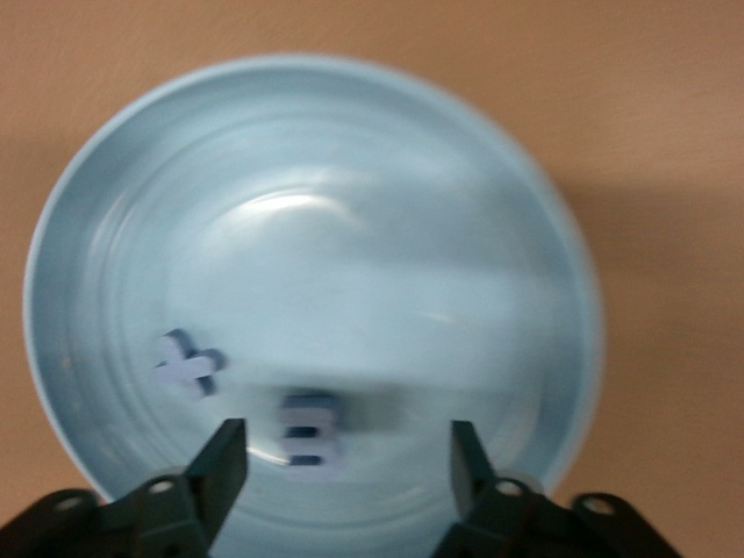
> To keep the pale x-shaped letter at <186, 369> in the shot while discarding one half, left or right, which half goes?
Right
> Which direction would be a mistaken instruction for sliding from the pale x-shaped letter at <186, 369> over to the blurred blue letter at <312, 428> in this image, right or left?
Left
